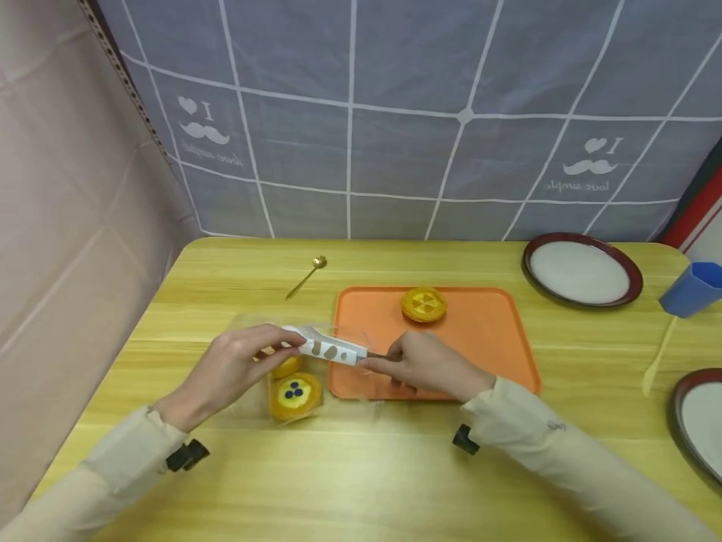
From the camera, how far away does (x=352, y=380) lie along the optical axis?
49.4 centimetres

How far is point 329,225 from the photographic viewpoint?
2.265ft

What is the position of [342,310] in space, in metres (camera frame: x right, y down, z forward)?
(-0.030, 0.074, 0.592)

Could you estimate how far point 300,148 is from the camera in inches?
21.53

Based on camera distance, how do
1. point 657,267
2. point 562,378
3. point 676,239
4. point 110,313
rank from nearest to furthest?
point 562,378 < point 110,313 < point 657,267 < point 676,239

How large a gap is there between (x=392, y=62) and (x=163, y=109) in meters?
0.383

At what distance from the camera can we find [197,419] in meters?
0.348

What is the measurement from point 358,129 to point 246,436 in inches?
19.03

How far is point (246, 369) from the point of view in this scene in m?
0.366

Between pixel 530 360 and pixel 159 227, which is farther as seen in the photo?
pixel 159 227

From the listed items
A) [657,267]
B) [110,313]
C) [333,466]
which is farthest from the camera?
[657,267]

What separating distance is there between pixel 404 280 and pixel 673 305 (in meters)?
0.441

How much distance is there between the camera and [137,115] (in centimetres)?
71.1

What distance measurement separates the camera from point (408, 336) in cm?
40.6

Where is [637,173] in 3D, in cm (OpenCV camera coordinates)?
(46.8, -18.3, 57.1)

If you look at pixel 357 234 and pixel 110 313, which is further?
pixel 357 234

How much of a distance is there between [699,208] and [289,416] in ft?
2.734

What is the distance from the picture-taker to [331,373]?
1.674ft

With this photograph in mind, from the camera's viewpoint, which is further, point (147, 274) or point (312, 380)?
point (147, 274)

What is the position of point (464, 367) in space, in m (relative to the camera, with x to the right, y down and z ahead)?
(0.109, 0.113, 0.364)

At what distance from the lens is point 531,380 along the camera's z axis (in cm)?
48.5

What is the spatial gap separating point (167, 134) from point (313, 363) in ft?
1.633

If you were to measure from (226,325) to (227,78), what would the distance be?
40.4cm
